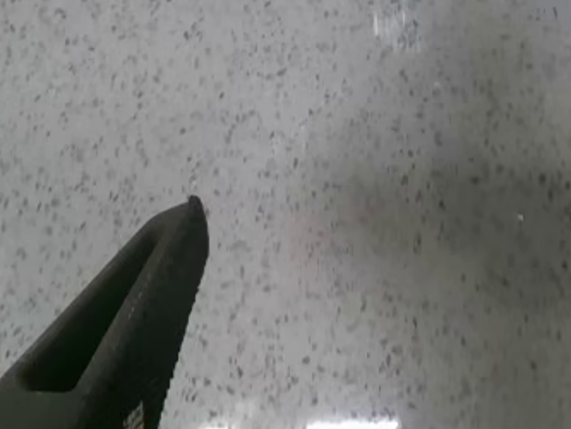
the spot at pixel (x=527, y=395) depth from viewpoint = 8.8 in
range to the spot at pixel (x=98, y=76) = 11.5 in
spatial distance the spot at pixel (x=527, y=395) to the spot at pixel (x=146, y=129) = 8.4 in
point-to-point distance the spot at pixel (x=30, y=86)–the spot at pixel (x=247, y=16) = 4.5 in
